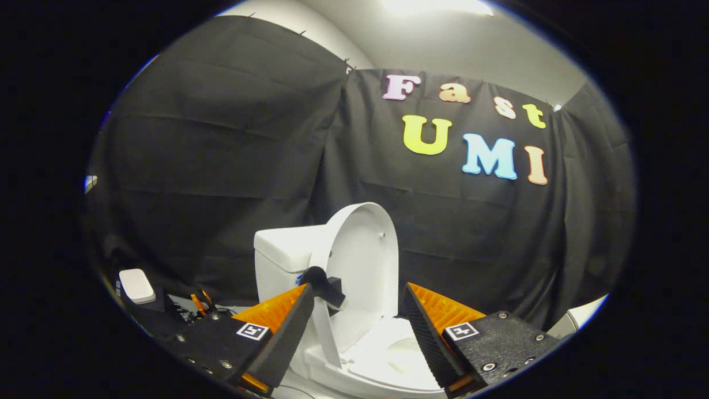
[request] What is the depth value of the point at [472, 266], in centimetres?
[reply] 80.3 cm
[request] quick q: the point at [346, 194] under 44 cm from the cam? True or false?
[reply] false
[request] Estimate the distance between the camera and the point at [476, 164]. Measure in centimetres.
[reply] 90.6 cm
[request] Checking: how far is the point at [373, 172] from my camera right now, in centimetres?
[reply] 105.9 cm
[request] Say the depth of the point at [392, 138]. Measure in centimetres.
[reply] 109.4 cm
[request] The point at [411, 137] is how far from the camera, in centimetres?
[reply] 107.7 cm
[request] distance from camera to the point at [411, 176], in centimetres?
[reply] 101.6 cm
